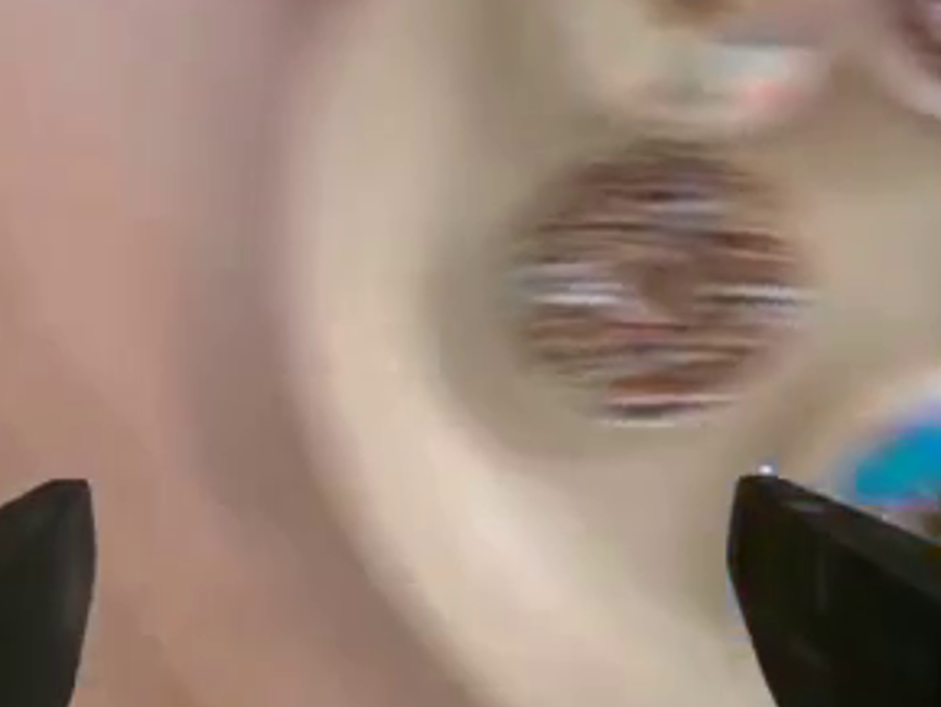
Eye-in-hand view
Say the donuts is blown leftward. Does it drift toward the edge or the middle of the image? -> the middle
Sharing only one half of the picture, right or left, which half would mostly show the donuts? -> right
